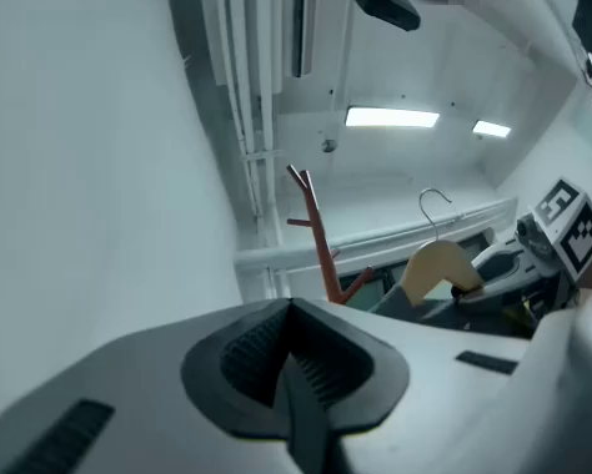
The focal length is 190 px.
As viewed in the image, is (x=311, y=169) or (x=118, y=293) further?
(x=311, y=169)

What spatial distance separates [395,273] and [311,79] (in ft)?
7.21

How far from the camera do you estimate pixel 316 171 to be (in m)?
2.15

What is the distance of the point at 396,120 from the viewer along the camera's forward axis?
1418 millimetres

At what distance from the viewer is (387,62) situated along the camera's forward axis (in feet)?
4.25

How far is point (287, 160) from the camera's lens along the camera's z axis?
6.292ft

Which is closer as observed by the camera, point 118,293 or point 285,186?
point 118,293

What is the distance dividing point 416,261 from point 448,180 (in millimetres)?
3274

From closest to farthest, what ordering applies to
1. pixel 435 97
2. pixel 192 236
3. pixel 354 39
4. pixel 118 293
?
pixel 118 293 → pixel 192 236 → pixel 354 39 → pixel 435 97

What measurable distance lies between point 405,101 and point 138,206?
259.3 cm

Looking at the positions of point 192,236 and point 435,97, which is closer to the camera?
point 192,236

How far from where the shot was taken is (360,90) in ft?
4.92

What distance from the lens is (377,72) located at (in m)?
1.37

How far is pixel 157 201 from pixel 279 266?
116.2cm

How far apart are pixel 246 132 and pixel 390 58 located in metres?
1.65

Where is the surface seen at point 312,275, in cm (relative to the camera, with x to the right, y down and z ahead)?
(15.9, 36.1, 178.3)

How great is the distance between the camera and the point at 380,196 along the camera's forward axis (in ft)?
7.30

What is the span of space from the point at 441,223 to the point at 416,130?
1244mm

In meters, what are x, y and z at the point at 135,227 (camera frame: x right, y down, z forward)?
(-0.446, -0.012, 0.428)

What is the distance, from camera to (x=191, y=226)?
33.30 inches

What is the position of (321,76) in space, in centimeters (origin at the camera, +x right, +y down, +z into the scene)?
(25.0, -142.6, 132.1)

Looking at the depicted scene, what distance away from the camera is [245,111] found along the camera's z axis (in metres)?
1.03

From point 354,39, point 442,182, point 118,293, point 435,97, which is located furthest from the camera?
point 442,182
